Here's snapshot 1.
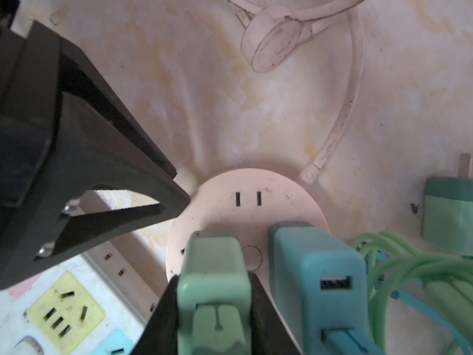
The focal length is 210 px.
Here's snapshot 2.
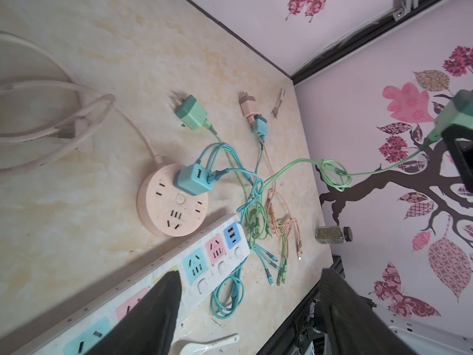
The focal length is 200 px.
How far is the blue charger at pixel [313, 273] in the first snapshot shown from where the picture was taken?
8.7 cm
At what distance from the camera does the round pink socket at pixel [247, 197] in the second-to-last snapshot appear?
12.9 cm
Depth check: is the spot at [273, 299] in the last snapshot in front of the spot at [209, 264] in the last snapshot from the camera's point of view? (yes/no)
No
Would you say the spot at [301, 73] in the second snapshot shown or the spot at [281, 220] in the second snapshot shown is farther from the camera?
The spot at [301, 73] in the second snapshot shown
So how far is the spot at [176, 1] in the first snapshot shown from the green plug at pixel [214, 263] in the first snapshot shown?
16.9 cm
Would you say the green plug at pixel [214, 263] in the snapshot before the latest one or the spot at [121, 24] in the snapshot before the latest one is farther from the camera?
The spot at [121, 24] in the snapshot before the latest one
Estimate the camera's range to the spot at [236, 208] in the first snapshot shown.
12.8 cm
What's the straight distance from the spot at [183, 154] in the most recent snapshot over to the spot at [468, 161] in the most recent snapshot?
41.3 cm
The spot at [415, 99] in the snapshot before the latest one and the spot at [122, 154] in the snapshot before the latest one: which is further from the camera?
The spot at [415, 99] in the snapshot before the latest one
